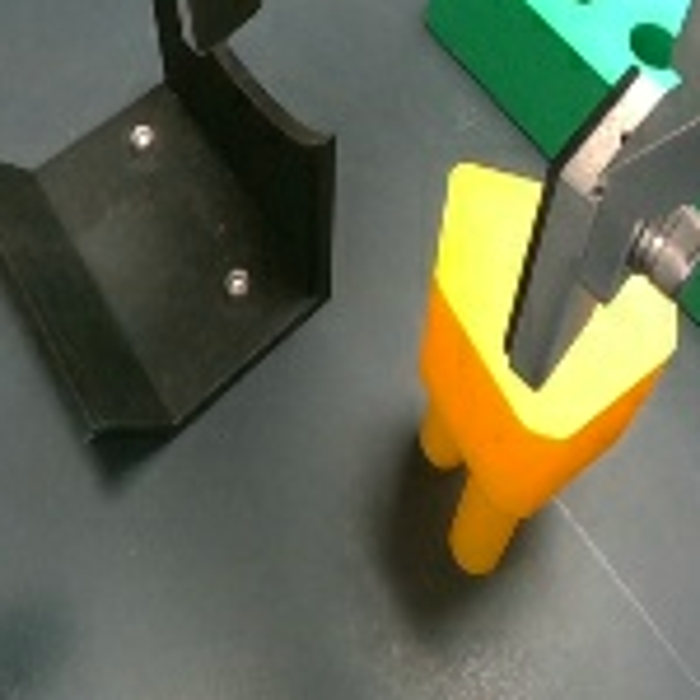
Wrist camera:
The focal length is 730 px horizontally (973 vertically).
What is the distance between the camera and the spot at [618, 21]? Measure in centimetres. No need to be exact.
31 cm.
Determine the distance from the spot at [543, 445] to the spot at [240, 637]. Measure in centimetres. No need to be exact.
13 cm.
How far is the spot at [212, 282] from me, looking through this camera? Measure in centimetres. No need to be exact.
30 cm.
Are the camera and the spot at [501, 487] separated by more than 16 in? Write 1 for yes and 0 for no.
0
